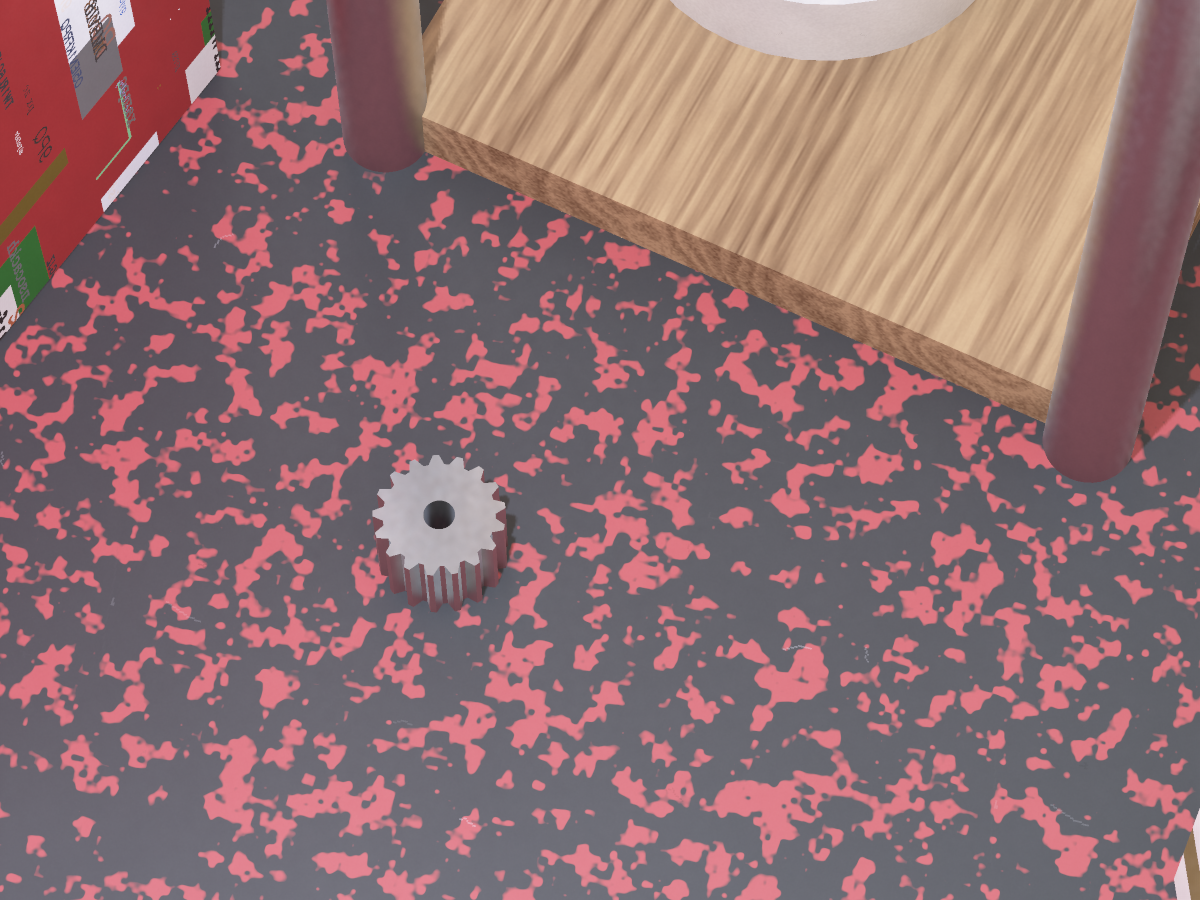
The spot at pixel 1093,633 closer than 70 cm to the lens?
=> no
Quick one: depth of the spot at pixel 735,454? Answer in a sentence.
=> Relative to the camera, the spot at pixel 735,454 sits at a depth of 89.3 cm.
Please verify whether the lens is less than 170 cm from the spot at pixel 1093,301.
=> yes
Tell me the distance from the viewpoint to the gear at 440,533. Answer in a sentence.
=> The distance from the camera to the gear at 440,533 comes out to 86.3 cm.
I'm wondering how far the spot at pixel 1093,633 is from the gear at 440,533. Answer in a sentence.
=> From the gear at 440,533 to the spot at pixel 1093,633 it is 14.6 cm.
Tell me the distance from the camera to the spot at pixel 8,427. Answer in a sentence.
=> The camera is separated from the spot at pixel 8,427 by 89.7 cm.
